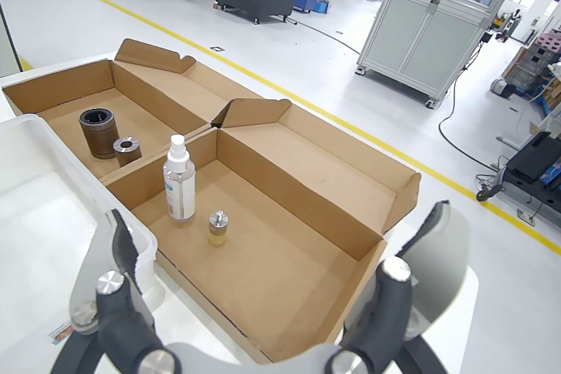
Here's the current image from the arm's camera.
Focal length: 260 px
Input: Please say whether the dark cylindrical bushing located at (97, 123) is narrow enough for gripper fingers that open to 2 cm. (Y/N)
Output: N
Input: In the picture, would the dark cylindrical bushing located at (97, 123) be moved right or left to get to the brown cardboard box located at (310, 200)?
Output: right
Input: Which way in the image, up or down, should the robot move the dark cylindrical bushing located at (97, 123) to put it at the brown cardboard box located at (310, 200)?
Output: down
